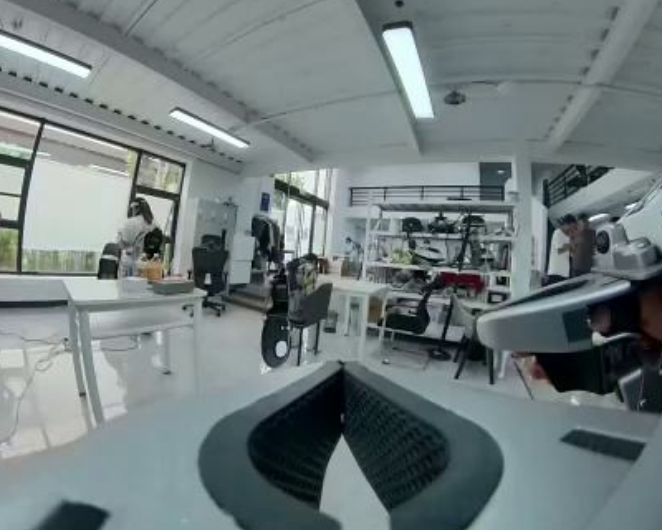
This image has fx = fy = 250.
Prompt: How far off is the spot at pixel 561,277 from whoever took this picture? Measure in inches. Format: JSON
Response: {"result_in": 107.9}

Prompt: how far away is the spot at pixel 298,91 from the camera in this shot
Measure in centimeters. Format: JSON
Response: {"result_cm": 245.9}

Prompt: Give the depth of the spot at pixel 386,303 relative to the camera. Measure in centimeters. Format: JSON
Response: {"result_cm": 321.5}

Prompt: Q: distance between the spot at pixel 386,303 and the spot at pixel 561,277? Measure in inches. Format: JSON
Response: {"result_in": 100.1}

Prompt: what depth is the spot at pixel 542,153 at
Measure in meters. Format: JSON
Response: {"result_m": 2.666}

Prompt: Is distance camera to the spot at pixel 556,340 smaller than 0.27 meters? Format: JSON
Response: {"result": true}

